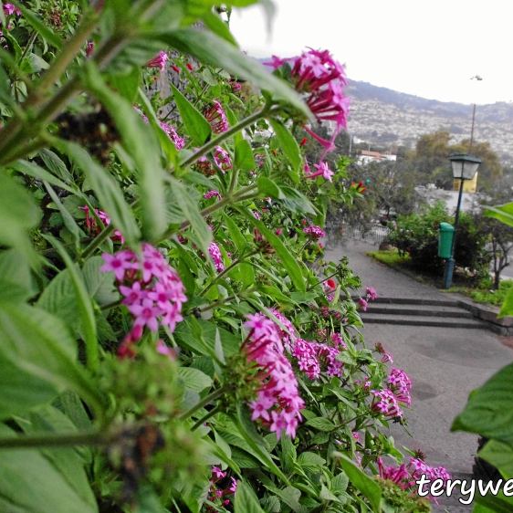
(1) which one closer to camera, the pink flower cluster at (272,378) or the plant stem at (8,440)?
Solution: In the depth comparison of the pink flower cluster at (272,378) and the plant stem at (8,440), the closer one is the plant stem.
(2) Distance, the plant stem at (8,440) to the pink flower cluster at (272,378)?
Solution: The segment joining the plant stem at (8,440) and the pink flower cluster at (272,378) has a length of 14.9 centimeters.
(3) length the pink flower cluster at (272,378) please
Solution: Along its longest axis, the pink flower cluster at (272,378) measures 7.6 centimeters.
